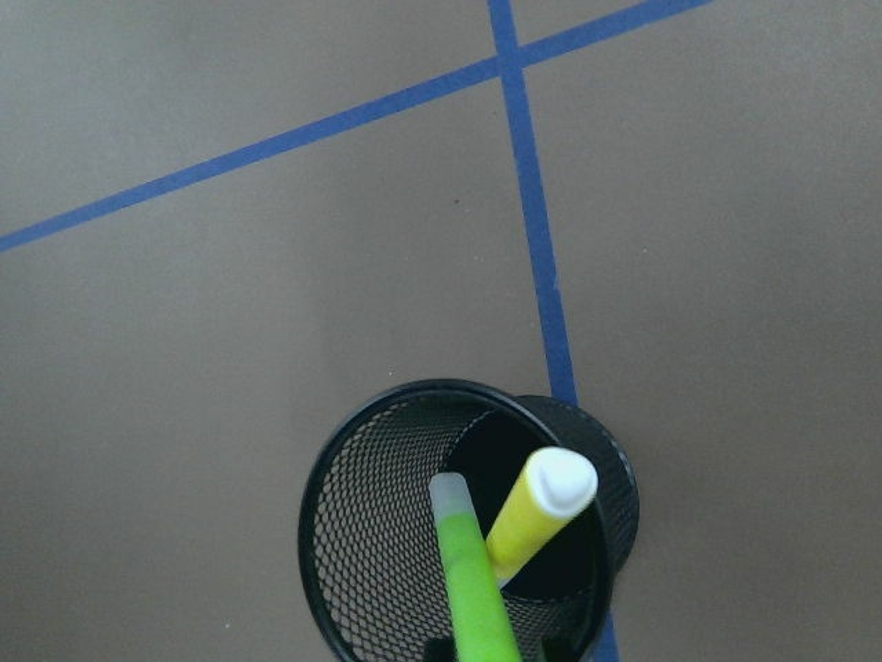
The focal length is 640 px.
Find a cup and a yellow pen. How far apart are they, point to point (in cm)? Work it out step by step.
Cup: at (353, 552), depth: about 21.0 cm
Yellow pen: at (540, 512), depth: about 13.4 cm
Gap across the image: about 6.1 cm
Depth gap = 21.0 - 13.4 = 7.6 cm
Straight-line distance = sqrt(gap across the image^2 + depth gap^2) = sqrt(6.1^2 + 7.6^2) = 9.7 cm
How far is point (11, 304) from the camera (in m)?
0.399
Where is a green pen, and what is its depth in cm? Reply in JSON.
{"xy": [474, 586], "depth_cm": 16.4}
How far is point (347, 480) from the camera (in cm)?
21.0
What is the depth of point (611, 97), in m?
0.264
